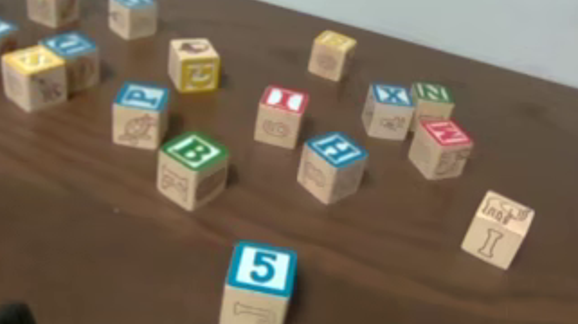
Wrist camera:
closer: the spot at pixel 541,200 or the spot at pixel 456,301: The spot at pixel 456,301.
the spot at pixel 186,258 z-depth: 32 cm.
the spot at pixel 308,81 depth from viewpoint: 49 cm.
